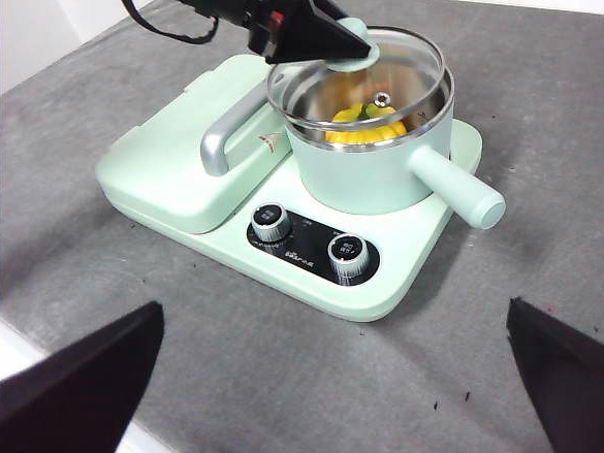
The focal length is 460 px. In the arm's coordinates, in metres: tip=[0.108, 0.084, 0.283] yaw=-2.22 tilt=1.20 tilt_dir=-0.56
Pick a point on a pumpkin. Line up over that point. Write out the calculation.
Pumpkin: pixel (359, 136)
Going straight down, the gripper lands: below the image
Gap right in the image ~ -0.004 m
Gap up in the image ~ 0.243 m
Image right, in the arm's axes = (cos(yaw), sin(yaw)) = (cos(-2.22), sin(-2.22)) = (-0.605, -0.797)
Image up, in the arm's axes = (-sin(yaw), cos(yaw)) = (0.797, -0.605)
Move = gap right * image right + gap up * image up = -0.004 * (-0.605, -0.797) + 0.243 * (0.797, -0.605) = (0.196, -0.144) m
Goal = tip + move = (0.108, 0.084) + (0.196, -0.144) = (0.304, -0.060) m
Length of the move = sqrt(0.196**2 + (-0.144)**2) = 0.243 m
Lined up before the move (within 0.02 m)? 0.243 >= 0.02, so no
